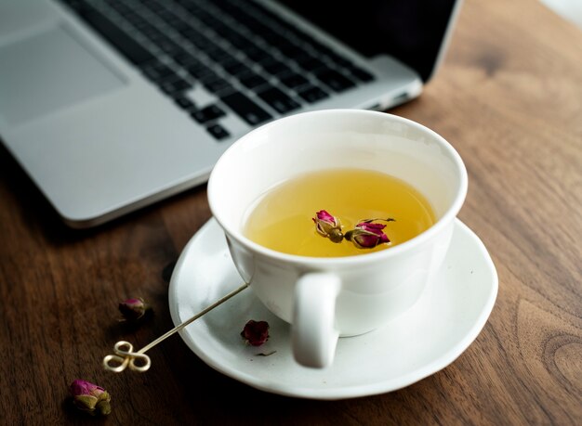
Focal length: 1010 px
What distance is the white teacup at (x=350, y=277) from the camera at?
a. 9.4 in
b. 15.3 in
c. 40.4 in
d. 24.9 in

b.

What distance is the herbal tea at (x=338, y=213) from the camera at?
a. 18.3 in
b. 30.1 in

a.

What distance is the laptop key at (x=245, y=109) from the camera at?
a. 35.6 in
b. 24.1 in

b.

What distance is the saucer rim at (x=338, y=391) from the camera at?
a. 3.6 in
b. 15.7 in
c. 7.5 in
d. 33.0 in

b.

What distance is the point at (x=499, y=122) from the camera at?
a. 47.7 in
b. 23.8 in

b.

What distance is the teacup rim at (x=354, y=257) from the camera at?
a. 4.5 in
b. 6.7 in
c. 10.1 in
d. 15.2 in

d.

